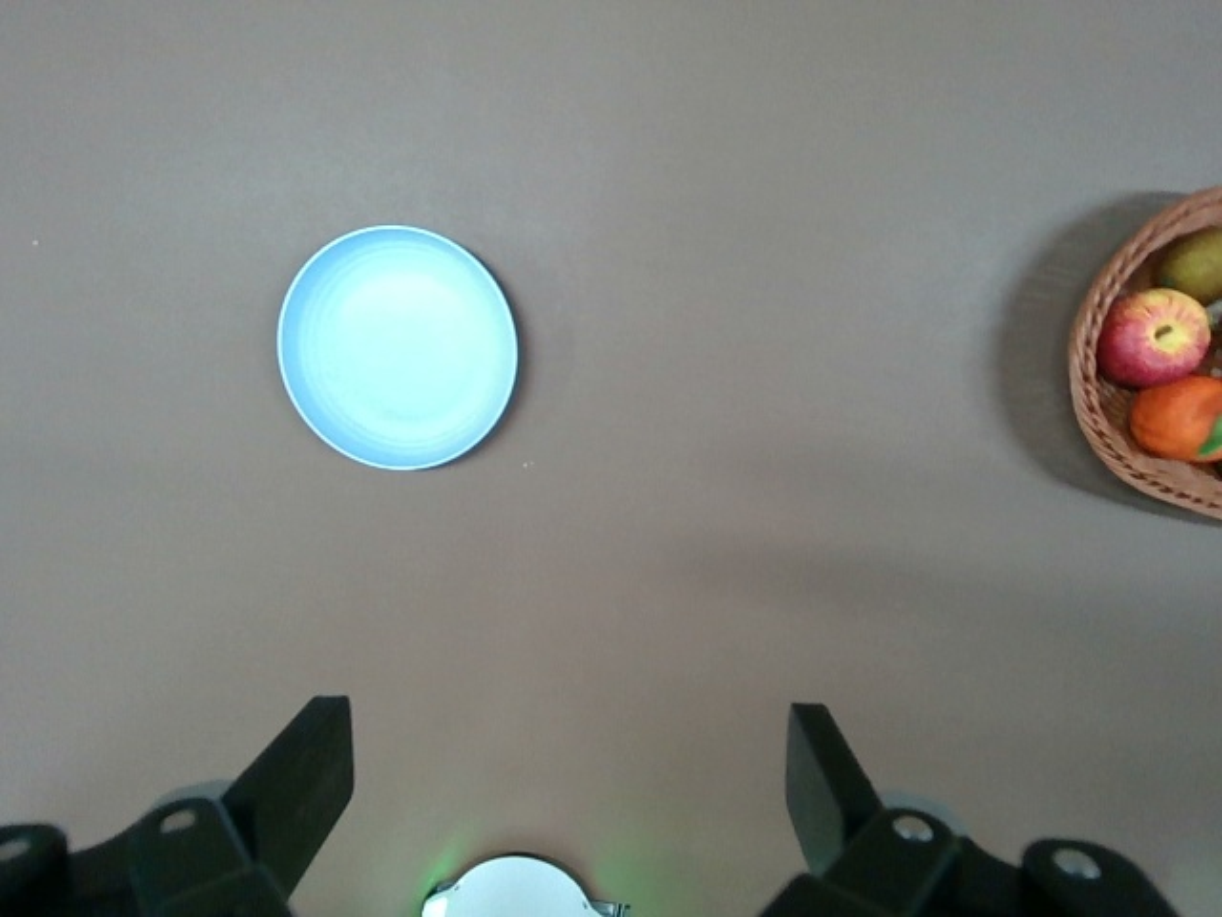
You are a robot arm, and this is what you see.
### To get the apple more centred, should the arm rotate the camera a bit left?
No

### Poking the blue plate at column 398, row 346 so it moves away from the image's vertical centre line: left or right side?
Right

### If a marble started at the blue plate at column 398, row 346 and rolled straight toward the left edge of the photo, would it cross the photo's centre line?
No

